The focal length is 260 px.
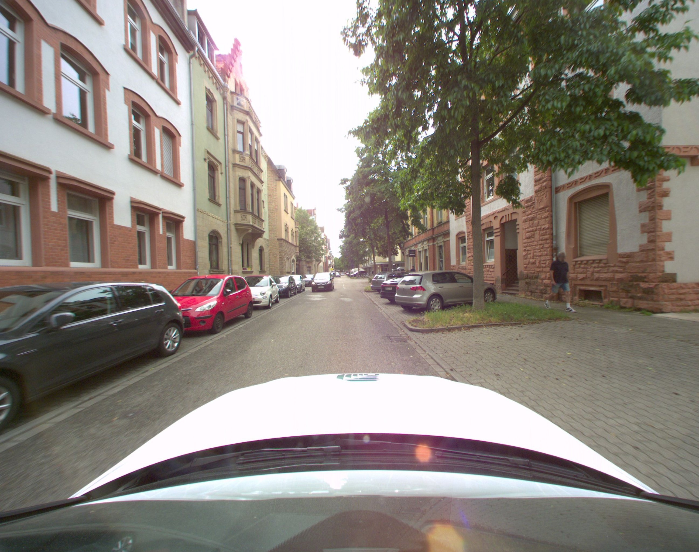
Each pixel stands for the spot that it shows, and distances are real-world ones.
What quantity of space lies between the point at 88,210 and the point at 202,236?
529 centimetres

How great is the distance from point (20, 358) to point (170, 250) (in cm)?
931

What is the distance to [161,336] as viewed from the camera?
478 centimetres

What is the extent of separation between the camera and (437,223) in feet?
73.9

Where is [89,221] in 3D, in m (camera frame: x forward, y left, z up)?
(7.40, 7.49, 1.48)

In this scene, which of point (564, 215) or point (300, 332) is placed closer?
point (300, 332)

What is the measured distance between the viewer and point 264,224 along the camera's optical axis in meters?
23.0

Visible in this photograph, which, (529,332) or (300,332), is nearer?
(529,332)

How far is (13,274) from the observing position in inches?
206

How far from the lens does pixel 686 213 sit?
7.00 m

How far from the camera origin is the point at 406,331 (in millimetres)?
6779

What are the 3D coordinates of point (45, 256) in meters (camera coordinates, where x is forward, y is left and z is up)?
(5.93, 7.01, 0.40)

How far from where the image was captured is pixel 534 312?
707cm

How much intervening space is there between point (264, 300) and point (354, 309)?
3923 millimetres

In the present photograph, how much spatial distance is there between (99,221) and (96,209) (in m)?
0.34

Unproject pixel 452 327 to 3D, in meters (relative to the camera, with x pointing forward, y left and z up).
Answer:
(6.55, -2.45, -1.31)

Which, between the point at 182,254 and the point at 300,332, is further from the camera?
the point at 182,254

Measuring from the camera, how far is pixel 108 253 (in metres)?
7.56

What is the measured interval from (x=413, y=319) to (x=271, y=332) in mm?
4044

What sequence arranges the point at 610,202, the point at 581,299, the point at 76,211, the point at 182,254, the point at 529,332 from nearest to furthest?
1. the point at 529,332
2. the point at 76,211
3. the point at 610,202
4. the point at 581,299
5. the point at 182,254

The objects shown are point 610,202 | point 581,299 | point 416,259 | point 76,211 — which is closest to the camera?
point 76,211

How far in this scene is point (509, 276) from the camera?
44.1ft

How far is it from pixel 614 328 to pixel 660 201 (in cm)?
424
